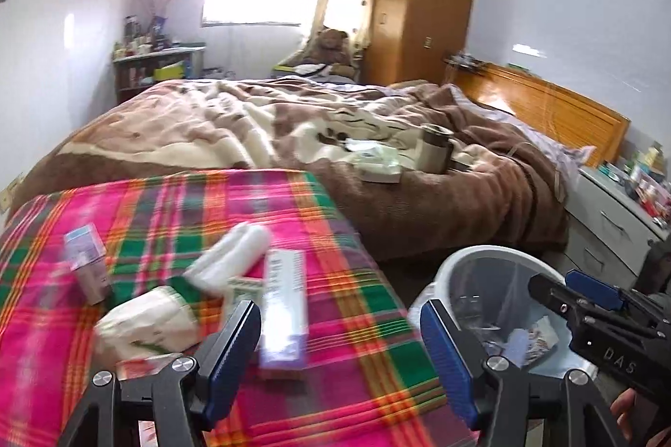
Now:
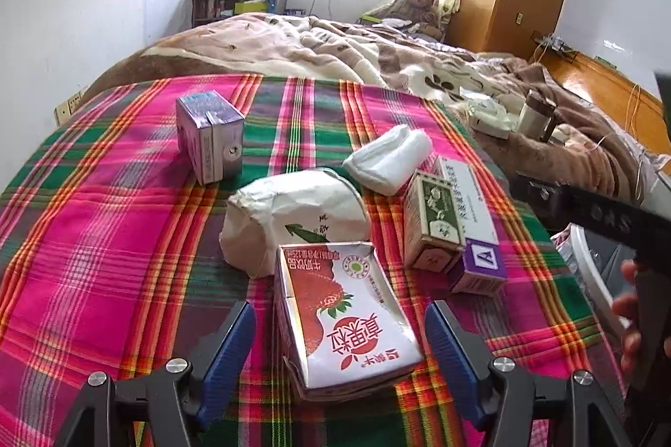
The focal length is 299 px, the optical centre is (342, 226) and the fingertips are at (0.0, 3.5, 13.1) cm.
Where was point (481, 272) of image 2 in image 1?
[276, 366]
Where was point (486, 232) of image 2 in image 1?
[293, 324]
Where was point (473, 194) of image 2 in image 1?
[290, 287]
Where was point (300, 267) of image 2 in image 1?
[132, 376]
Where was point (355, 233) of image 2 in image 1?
[185, 339]
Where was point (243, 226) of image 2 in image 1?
[103, 347]
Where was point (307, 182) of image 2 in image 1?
[144, 306]
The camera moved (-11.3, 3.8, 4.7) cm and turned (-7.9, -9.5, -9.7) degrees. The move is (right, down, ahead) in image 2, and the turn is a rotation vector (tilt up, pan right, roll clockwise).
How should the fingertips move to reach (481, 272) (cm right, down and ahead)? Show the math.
Match in image 1: (276, 366)
Lens distortion: too large to triangulate
Estimated depth ≈ 16.7 cm
Right of the camera ≈ 8.5 cm
Down from the camera ≈ 2.8 cm
Offset = (right, down, depth) - fingertips = (8.5, 2.8, 16.7) - (0.0, 3.5, 13.1) = (8.5, -0.7, 3.6) cm
If I closed now, would that point be between the fingertips? no
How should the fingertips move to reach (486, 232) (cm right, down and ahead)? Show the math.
Match in image 1: (293, 324)
Lens distortion: too large to triangulate
Estimated depth ≈ 19.3 cm
Right of the camera ≈ 10.1 cm
Down from the camera ≈ 0.4 cm
Offset = (right, down, depth) - fingertips = (10.1, 0.4, 19.3) - (0.0, 3.5, 13.1) = (10.1, -3.1, 6.2) cm
If I closed now, would that point be between the fingertips? no
